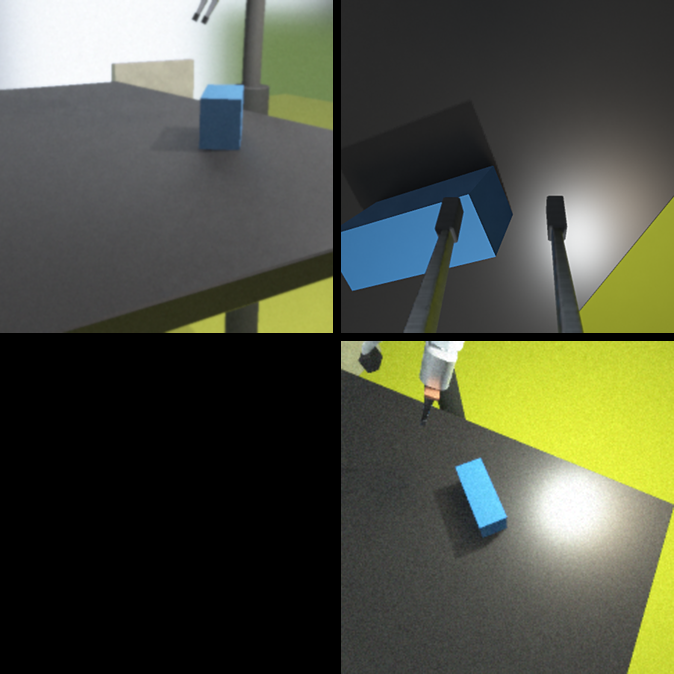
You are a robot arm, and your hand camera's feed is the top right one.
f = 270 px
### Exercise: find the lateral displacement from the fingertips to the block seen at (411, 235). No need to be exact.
Estimate: 10 centimeters to the left.

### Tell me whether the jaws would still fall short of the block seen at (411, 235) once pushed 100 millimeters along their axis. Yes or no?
no

